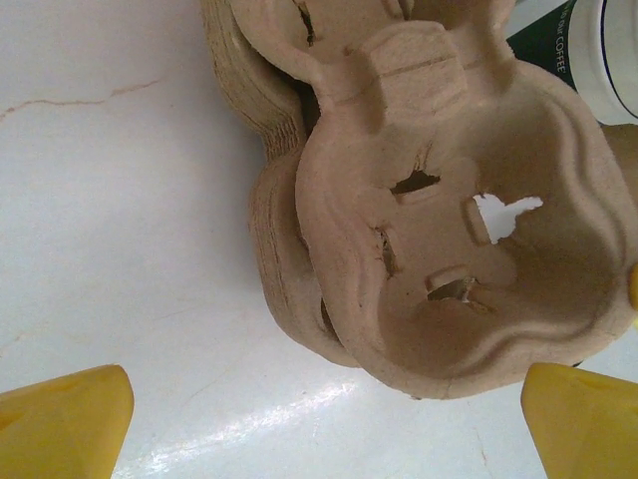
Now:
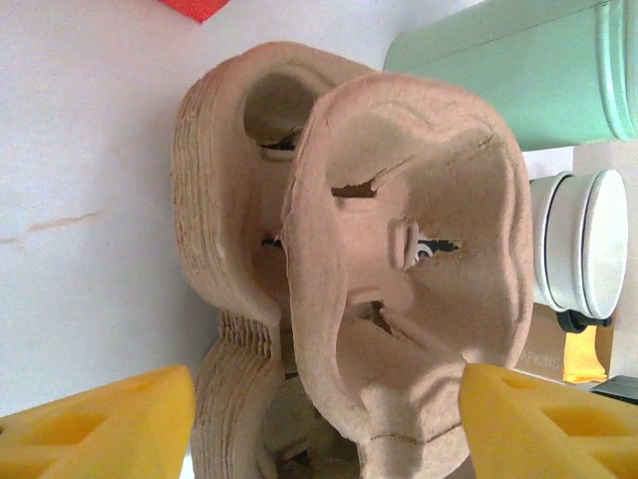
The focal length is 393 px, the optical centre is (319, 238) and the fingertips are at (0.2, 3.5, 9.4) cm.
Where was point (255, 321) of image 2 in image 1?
[283, 120]
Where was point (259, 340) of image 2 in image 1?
[289, 137]
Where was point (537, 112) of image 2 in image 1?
out of view
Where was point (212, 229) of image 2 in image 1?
[228, 28]
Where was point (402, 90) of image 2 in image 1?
out of view
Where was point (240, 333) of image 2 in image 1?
[277, 143]
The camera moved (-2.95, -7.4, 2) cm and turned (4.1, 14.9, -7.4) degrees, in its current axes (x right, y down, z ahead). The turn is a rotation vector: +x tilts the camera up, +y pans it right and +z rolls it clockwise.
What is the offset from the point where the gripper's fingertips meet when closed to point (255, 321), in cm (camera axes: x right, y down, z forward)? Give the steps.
In image 1: (283, 120)
Lens distortion: small
With the camera's turn undone = (283, 120) rotated by (-4.1, -14.9, 7.4) degrees = (192, 134)
Disparity in y = 134 - 321 = -187 px
Pixels from centre = 134 - 238 = -104 px
Depth = (focal length * move down - pixels from centre * move ahead) / disparity = (393 * (-7.4) - (-104) * 2) / (-187) = (-2908.2 - (-208)) / (-187) = -2700.2 / (-187) = 14.4 cm
Right of the camera = (x - centre x) * depth / focal length = (255 - 319) * 14.4 / 393 = -2.3 cm
Down from the camera = (y - centre y) * depth / focal length = (321 - 238) * 14.4 / 393 = 3.0 cm
From the fingertips = (right, down, depth) - fingertips = (-2.3, 3.0, 14.4) - (0.2, 3.5, 9.4) = (-2.5, -0.5, 5.0) cm
Between the fingers? no
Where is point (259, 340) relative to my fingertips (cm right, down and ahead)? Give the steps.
In image 1: (289, 137)
Lens distortion: small
With the camera's turn undone = (289, 137) rotated by (-4.1, -14.9, 7.4) degrees = (196, 152)
Disparity in y = 152 - 340 = -188 px
Pixels from centre = 152 - 238 = -86 px
Depth = (focal length * move down - pixels from centre * move ahead) / disparity = (393 * (-7.4) - (-86) * 2) / (-188) = (-2908.2 - (-172)) / (-188) = -2736.2 / (-188) = 14.6 cm
Right of the camera = (x - centre x) * depth / focal length = (259 - 319) * 14.6 / 393 = -2.2 cm
Down from the camera = (y - centre y) * depth / focal length = (340 - 238) * 14.6 / 393 = 3.8 cm
From the fingertips = (right, down, depth) - fingertips = (-2.2, 3.8, 14.6) - (0.2, 3.5, 9.4) = (-2.4, 0.3, 5.2) cm
Between the fingers? no
